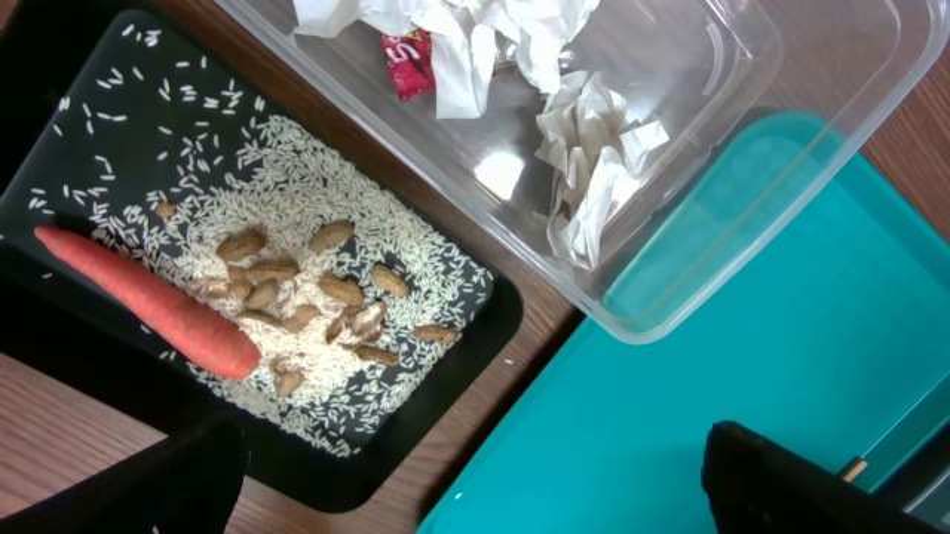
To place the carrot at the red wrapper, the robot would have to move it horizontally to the right in the image.
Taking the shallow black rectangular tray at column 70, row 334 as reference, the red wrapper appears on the right side in the photo.
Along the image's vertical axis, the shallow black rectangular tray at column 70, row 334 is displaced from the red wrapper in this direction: down.
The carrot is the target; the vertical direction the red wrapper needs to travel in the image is down.
